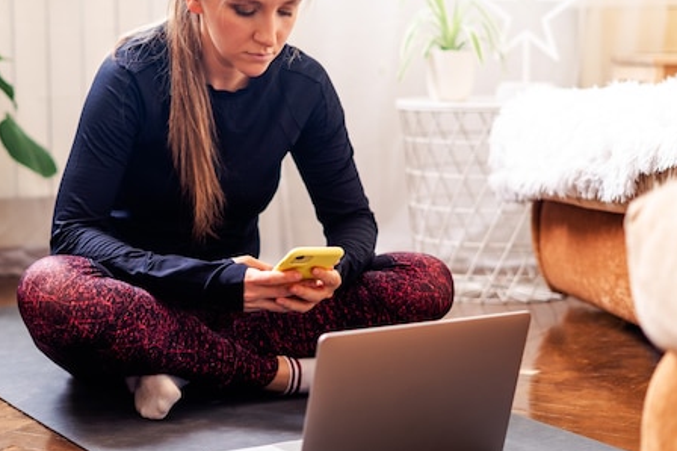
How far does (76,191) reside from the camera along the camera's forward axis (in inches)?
75.9

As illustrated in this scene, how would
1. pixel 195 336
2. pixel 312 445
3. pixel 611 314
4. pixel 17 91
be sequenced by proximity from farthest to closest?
pixel 17 91
pixel 611 314
pixel 195 336
pixel 312 445

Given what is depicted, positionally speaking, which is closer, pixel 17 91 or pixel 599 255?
pixel 599 255

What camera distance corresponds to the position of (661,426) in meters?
1.03

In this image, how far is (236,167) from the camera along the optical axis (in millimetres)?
2045

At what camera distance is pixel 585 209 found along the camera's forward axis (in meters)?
2.53

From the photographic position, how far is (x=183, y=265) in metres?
1.86

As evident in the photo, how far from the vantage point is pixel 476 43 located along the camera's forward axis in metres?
2.97

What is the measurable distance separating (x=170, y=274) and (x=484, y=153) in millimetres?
1620

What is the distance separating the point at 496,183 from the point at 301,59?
0.77 meters

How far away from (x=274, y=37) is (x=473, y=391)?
630 mm

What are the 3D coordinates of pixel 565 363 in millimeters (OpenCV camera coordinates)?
(388, 236, 2250)

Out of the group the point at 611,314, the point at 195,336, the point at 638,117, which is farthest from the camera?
the point at 611,314

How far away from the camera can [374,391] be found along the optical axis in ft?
4.70

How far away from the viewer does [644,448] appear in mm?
1063

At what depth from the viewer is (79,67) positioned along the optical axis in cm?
318

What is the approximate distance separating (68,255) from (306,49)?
1464 mm

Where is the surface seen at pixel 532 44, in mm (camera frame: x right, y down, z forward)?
(507, -472, 3415)

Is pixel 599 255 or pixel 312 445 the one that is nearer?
pixel 312 445

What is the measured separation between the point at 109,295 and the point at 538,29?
1892mm

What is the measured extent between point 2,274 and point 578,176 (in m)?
1.56

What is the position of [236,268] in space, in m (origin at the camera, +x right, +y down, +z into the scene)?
(-0.14, 0.06, 1.83)

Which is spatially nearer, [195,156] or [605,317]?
[195,156]
